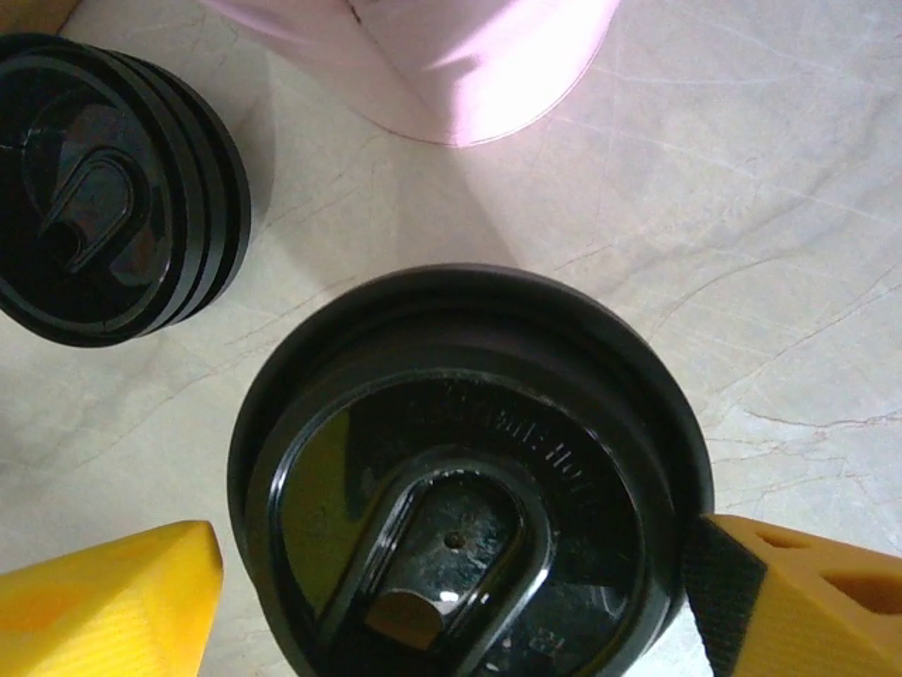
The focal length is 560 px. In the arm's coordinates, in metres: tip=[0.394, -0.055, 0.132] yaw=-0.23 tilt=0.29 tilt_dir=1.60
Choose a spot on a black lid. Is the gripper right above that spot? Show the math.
Black lid: pixel (465, 480)
Where the gripper would land: (453, 549)
Error right in the picture ≈ 0.003 m
Error up in the picture ≈ 0.014 m
Picture right, in the arm's axes = (cos(yaw), sin(yaw)) = (cos(-0.23), sin(-0.23)) = (0.974, -0.228)
Picture up, in the arm's axes = (-sin(yaw), cos(yaw)) = (0.228, 0.974)
Move = error right × picture right + error up × picture up = 0.003 × (0.974, -0.228) + 0.014 × (0.228, 0.974) = (0.006, 0.013) m
Target = tip + move = (0.394, -0.055) + (0.006, 0.013) = (0.400, -0.042) m
Distance to move = √(0.006² + 0.013²) = 0.014 m
Lined up (within 0.02 m)? 0.014 < 0.02, so yes
